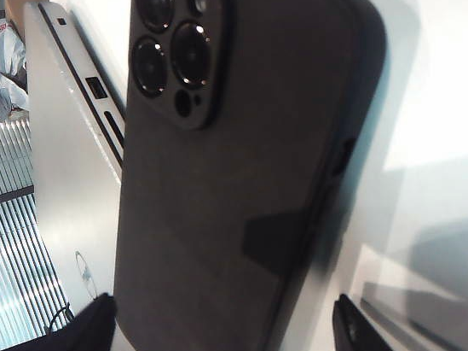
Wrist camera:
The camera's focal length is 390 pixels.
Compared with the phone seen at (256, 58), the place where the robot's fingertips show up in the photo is lower.
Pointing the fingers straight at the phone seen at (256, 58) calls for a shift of 0.01m to the right and 0.06m up.
